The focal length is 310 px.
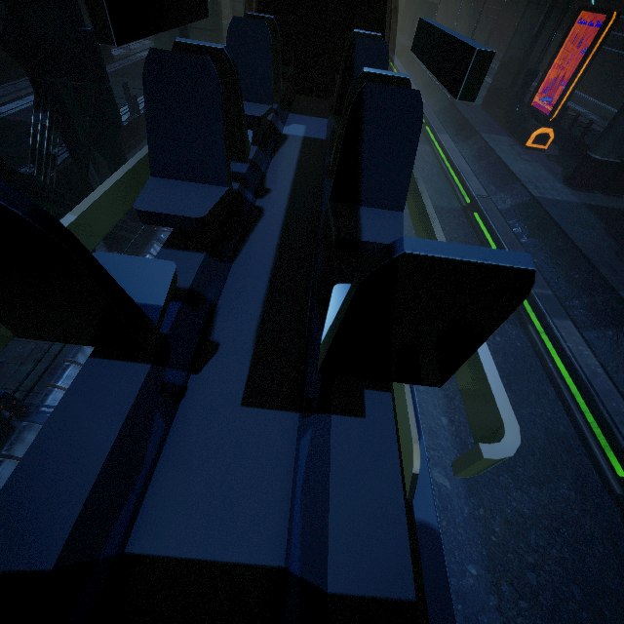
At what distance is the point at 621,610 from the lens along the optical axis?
4.51 meters

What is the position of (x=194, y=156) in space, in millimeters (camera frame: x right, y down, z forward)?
(-757, -1002, 2010)

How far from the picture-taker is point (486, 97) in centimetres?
1923

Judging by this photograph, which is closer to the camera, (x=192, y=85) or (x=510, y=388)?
(x=192, y=85)

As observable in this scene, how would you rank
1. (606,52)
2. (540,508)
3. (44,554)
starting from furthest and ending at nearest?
1. (606,52)
2. (540,508)
3. (44,554)

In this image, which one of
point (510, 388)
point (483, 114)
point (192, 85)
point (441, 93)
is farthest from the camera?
point (441, 93)

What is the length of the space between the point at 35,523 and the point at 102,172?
6.33 meters

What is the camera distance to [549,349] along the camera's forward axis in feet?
24.7

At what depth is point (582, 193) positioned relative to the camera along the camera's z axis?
476 inches

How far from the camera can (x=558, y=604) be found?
4.47 metres

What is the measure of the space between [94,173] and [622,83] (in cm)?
3714

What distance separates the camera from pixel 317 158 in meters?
3.81

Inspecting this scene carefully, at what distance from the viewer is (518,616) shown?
4.34 metres

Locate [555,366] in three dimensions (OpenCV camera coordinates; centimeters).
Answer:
(562, 125, 721)

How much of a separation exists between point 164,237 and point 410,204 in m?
5.21

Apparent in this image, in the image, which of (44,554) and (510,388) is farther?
(510,388)

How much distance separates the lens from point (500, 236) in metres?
9.87

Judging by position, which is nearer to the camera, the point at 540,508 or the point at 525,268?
the point at 525,268

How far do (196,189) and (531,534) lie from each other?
684 centimetres

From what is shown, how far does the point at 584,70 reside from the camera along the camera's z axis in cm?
1276

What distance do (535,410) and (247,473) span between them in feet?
24.1

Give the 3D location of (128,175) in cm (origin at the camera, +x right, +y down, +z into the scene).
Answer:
(-128, -95, 218)

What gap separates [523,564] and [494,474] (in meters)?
1.26
